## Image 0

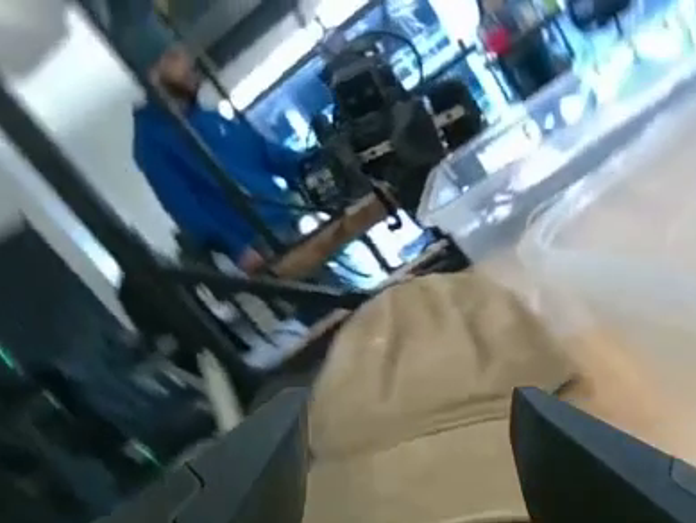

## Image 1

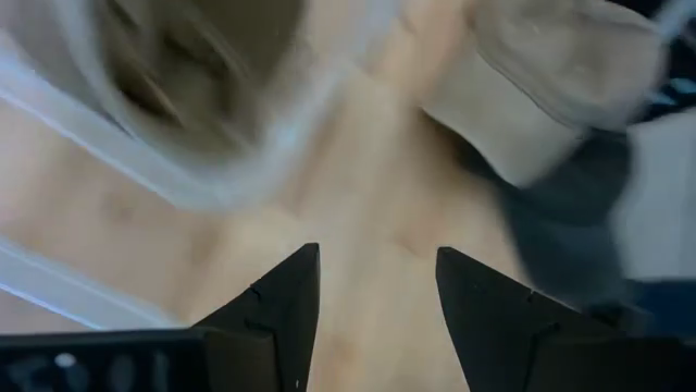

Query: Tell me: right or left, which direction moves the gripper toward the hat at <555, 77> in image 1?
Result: right
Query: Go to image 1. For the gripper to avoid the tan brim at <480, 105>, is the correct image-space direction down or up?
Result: down
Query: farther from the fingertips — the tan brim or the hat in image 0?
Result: hat
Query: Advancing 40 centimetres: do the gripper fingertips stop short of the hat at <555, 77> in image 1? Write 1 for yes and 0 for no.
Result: 0
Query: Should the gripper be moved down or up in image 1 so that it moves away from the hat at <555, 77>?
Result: down
